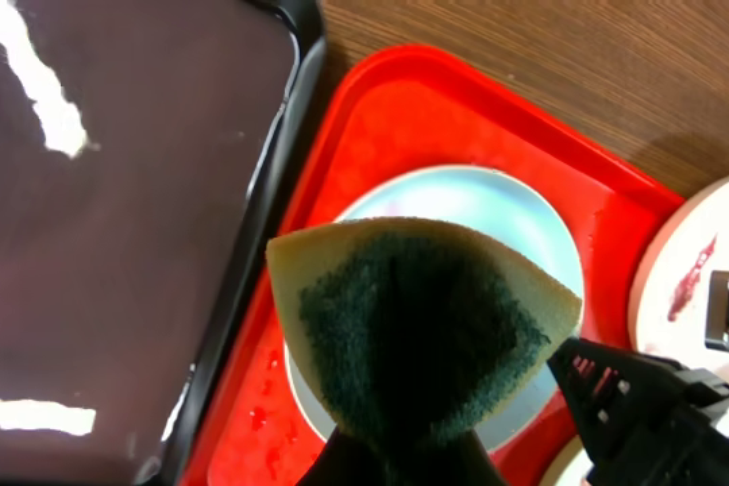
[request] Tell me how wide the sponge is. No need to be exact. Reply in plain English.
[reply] The true width of the sponge is 4 cm.
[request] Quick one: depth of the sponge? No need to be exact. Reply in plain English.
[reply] The sponge sits 7 cm from the camera.
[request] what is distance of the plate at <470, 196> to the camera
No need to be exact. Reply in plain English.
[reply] From the viewpoint of this photo, the plate at <470, 196> is 25 cm away.
